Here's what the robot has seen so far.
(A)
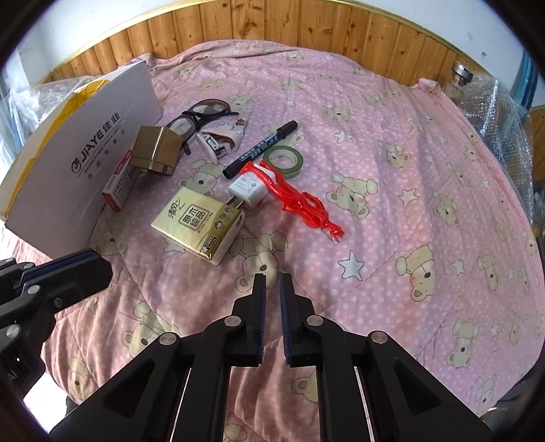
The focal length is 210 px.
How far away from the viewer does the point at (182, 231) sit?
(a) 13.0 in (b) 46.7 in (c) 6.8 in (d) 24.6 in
c
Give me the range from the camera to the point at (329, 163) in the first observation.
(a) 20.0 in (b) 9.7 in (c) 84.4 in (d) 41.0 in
b
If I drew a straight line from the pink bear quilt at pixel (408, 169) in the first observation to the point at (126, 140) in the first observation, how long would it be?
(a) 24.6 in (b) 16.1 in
b
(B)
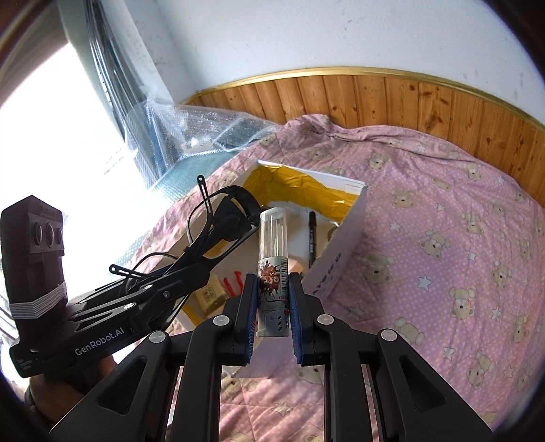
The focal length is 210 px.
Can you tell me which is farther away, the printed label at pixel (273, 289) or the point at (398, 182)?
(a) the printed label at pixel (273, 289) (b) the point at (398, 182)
b
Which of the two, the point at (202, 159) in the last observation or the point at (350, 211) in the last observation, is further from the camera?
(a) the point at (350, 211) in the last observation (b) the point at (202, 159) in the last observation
b
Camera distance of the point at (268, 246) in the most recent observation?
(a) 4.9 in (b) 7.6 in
a
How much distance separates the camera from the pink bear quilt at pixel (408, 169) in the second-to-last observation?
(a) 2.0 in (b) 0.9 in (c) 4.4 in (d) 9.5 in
d
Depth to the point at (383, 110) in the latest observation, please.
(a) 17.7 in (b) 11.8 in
a
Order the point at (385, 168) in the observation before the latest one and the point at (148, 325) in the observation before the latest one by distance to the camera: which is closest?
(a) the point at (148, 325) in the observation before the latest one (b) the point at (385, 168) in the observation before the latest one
a
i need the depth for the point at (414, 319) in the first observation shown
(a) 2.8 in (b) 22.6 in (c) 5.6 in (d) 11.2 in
c
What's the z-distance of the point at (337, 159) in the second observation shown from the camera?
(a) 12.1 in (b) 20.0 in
b
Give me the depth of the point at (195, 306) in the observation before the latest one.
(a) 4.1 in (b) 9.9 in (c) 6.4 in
c
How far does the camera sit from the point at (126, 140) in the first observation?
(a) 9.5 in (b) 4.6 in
a
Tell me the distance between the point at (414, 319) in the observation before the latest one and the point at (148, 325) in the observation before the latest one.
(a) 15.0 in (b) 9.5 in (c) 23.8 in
b
